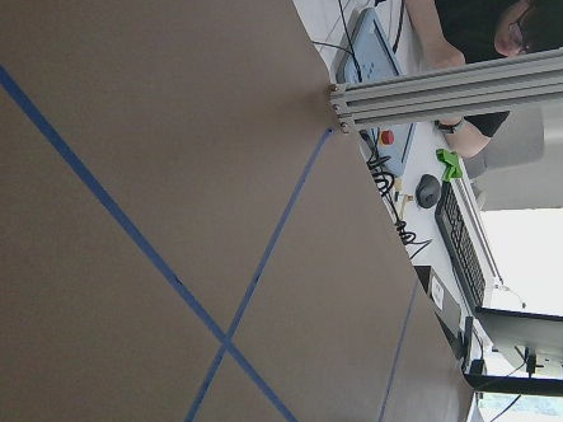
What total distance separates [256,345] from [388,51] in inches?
30.30

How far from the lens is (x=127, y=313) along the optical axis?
508 millimetres

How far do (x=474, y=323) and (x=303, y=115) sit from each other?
1.18 m

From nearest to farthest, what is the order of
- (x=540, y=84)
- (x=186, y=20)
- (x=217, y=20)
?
(x=186, y=20), (x=217, y=20), (x=540, y=84)

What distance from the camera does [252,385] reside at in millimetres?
646

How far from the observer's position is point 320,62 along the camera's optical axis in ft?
2.64

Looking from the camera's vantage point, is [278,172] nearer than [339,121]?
Yes

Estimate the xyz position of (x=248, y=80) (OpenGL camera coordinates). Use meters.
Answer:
(-0.037, 0.147, -0.665)

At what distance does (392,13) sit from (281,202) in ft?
2.58

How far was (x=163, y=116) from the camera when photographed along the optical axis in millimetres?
552

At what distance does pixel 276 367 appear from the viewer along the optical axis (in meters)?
0.69

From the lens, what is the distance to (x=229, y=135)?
0.63 meters

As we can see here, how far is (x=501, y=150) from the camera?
7.769 ft

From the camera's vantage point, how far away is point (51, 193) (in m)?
0.45

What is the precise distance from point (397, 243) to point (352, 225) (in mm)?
168

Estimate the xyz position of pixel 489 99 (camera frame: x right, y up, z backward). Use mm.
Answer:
(259, 139, -715)

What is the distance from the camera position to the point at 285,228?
2.349 ft

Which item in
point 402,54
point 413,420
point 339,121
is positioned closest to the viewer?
point 339,121

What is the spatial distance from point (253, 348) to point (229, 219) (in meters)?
0.14

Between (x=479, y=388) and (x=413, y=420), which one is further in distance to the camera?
(x=479, y=388)

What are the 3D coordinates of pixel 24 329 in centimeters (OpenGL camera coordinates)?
(-17.8, -8.3, -43.0)

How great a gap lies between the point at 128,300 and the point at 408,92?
1.464 feet

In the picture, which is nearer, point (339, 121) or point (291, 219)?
point (291, 219)
